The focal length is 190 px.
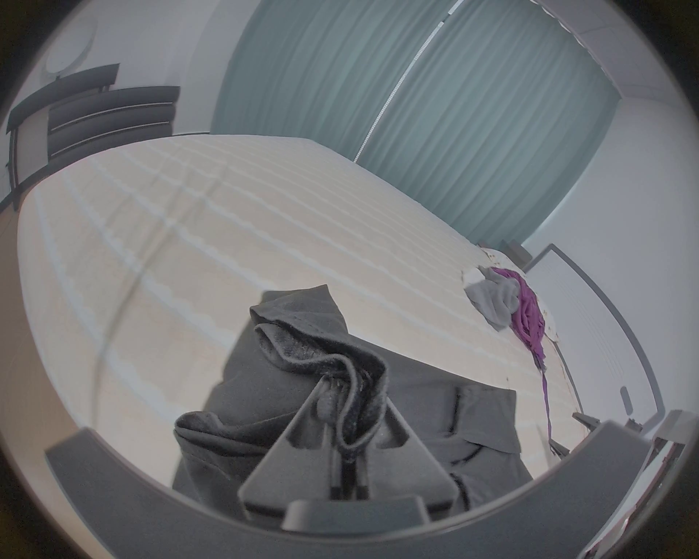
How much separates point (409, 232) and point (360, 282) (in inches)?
15.26

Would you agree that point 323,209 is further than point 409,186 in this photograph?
No

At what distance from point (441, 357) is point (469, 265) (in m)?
0.616

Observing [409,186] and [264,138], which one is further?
[409,186]

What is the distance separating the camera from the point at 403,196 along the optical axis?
1.065 metres

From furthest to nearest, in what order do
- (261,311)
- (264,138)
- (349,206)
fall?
(264,138)
(349,206)
(261,311)

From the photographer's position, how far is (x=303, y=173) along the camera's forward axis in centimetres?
52.2

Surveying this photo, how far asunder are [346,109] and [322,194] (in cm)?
132.5

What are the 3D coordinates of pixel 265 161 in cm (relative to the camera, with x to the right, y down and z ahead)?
(-24.3, -34.5, 46.7)

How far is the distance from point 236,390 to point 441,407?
223 mm

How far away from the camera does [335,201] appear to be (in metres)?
0.467

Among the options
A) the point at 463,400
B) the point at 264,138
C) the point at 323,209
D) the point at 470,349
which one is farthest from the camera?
the point at 264,138

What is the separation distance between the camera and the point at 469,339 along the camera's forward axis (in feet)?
1.096

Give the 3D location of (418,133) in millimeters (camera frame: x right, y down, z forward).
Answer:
(529, -1112, 1165)

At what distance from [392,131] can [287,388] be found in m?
1.675

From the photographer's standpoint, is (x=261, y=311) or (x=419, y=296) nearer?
(x=261, y=311)

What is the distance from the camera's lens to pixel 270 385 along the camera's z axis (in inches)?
4.74

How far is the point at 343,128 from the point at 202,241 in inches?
62.43

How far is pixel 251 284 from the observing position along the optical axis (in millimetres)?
196

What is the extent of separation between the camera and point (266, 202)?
31.8 cm

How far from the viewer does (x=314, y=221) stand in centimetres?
34.8

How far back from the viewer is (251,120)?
1324 mm

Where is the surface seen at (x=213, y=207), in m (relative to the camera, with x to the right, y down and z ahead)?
(-0.209, -0.110, 0.241)
